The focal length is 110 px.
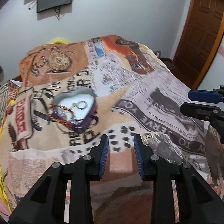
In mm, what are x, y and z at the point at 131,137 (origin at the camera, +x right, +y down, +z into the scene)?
(30, 40, 164)

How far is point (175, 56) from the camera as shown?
1.629 m

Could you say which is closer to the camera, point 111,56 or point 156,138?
point 156,138

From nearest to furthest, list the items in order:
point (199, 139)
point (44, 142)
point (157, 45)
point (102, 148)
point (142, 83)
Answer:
point (102, 148) < point (199, 139) < point (44, 142) < point (142, 83) < point (157, 45)

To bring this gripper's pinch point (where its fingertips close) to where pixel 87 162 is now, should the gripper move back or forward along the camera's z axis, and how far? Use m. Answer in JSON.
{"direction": "back", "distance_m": 0.056}

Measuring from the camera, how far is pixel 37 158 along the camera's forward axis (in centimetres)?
15.2

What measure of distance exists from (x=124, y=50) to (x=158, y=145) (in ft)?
1.824

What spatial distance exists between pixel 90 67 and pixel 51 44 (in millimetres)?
428

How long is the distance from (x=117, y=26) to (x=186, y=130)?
1458 millimetres

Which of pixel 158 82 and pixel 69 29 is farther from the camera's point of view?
pixel 69 29

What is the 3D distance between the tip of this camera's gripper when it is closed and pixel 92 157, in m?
0.059

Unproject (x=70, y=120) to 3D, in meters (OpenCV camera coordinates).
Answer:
(-0.078, 0.015, 0.188)

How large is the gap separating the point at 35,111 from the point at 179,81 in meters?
0.477

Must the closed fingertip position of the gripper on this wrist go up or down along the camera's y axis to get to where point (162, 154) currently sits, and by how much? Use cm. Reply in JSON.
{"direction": "down", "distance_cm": 3.3}

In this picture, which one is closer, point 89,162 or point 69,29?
point 89,162

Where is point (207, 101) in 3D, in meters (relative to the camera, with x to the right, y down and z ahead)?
(0.142, -0.015, 0.111)

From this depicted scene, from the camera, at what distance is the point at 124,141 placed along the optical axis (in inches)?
6.19

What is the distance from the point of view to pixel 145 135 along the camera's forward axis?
6.57 inches

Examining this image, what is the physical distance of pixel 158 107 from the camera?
21.7cm

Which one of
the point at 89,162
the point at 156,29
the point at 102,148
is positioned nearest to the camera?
the point at 89,162

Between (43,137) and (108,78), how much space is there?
0.758 feet

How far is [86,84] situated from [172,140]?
0.252 metres

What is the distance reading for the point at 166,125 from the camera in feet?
0.583

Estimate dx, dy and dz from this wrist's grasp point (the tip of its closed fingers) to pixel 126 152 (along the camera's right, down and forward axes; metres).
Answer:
(0.009, 0.025, 0.016)

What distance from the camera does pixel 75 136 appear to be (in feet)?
0.661

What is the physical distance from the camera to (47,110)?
22.4 centimetres

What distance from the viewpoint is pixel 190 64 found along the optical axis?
1.362m
